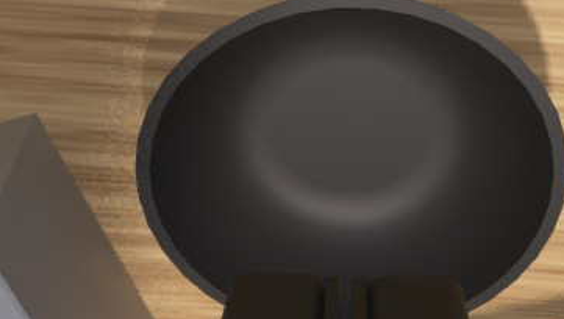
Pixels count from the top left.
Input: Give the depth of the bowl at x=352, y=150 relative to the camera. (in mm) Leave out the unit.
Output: 242
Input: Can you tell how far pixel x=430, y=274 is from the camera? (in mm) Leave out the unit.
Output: 246
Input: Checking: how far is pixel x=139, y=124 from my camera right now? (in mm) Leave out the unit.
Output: 245
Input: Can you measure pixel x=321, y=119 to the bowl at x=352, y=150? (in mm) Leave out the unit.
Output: 11
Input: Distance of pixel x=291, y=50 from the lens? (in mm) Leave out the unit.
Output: 226
